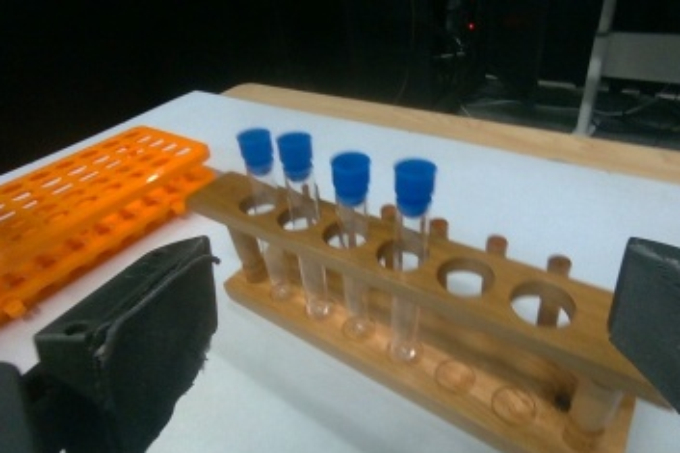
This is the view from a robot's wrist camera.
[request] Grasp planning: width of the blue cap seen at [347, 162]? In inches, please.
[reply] Probably around 0.5 in.
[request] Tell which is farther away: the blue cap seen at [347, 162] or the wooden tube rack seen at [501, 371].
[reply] Looks like the wooden tube rack.
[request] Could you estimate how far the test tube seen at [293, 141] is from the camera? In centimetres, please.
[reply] 19.0 cm.
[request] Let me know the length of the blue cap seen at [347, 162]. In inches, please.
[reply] Best guess, 0.8 in.
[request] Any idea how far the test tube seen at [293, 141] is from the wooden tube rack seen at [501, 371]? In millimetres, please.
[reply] It comes to 152 mm.
